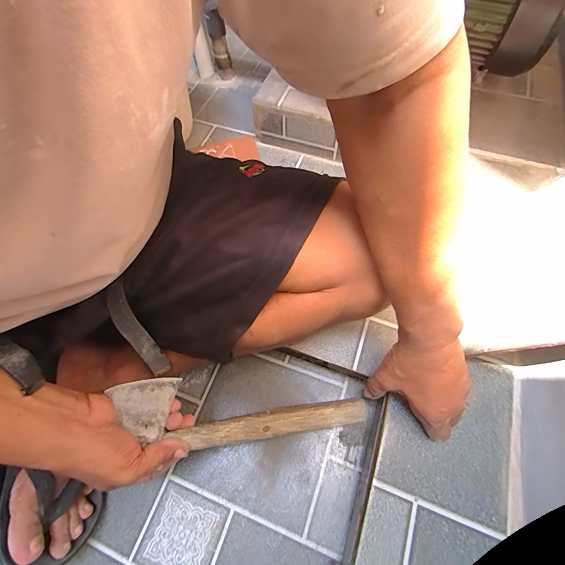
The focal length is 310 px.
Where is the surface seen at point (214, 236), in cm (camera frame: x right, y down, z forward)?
(-7.0, -4.7, 31.4)

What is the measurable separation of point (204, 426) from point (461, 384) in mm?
301

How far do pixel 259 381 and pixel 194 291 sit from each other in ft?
0.744

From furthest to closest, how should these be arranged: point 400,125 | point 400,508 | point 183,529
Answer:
point 183,529 > point 400,508 > point 400,125

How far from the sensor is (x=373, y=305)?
0.346 meters

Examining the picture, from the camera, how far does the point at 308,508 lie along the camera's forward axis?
0.406 meters

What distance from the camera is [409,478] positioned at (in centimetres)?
36.6

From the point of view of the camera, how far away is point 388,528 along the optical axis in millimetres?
345

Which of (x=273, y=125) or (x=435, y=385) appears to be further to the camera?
(x=273, y=125)

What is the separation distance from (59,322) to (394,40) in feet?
1.210

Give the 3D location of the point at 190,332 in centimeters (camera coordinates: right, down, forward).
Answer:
(-10.2, 5.5, 34.0)

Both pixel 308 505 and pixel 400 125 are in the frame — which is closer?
pixel 400 125

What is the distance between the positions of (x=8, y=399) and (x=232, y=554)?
0.321 m

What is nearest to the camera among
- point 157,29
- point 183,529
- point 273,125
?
point 157,29

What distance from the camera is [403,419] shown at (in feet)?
1.288

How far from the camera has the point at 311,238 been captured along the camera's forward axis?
309 millimetres

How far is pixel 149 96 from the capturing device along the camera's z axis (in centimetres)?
15.0

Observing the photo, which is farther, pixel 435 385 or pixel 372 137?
pixel 435 385

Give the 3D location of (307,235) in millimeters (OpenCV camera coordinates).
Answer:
(25, -47, 310)

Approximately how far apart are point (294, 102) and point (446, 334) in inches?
17.55

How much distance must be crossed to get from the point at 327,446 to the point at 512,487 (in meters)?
0.220

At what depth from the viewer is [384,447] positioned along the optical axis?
1.245 feet

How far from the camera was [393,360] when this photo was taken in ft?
1.132
